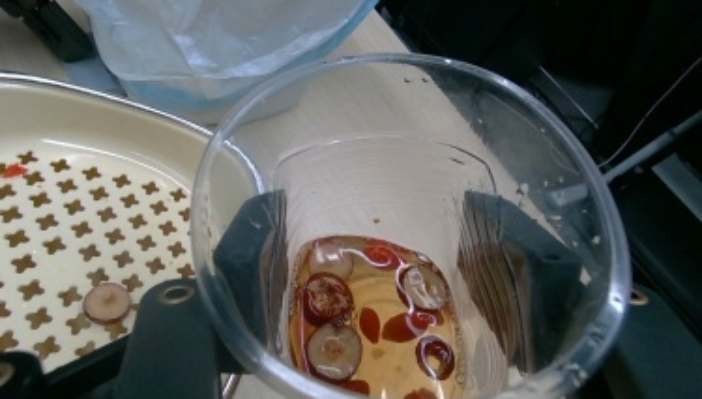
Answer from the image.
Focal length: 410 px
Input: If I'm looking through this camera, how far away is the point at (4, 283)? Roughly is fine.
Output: about 14 cm
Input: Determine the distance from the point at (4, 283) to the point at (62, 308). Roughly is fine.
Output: about 2 cm
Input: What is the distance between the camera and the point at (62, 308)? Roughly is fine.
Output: about 14 cm
